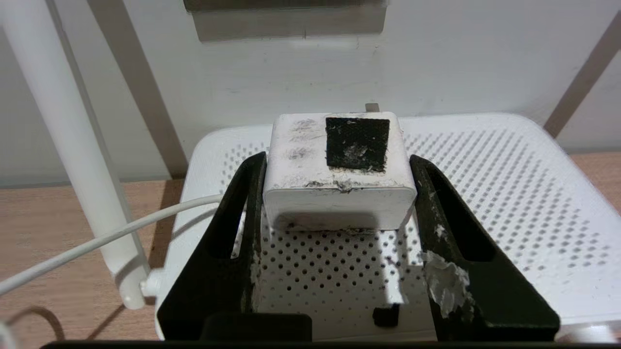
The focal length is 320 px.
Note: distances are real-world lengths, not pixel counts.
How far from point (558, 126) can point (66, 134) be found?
10.15 inches

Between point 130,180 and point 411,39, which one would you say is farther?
point 130,180

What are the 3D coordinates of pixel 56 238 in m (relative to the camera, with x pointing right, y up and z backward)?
(-0.140, -0.033, -0.172)

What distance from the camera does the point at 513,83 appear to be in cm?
17.3

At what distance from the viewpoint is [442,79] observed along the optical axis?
169mm

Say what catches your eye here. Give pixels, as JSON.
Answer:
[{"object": "flat white router", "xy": [485, 194]}, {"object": "white cube adapter", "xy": [339, 170]}]

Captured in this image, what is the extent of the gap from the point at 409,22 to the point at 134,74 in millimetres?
135

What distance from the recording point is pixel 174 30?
0.141m

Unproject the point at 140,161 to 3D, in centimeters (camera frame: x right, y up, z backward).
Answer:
(-10.4, 1.1, -19.2)

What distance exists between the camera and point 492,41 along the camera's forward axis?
15.5cm

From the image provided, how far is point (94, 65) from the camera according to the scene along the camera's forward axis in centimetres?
14.7

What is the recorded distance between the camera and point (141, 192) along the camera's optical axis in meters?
0.196

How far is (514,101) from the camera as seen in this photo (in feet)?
0.596

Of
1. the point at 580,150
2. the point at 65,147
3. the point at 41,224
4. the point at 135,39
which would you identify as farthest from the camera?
the point at 580,150

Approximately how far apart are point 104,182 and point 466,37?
0.171 m

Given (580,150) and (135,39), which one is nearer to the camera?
(135,39)

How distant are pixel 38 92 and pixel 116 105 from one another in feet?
0.229

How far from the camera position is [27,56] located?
91 millimetres
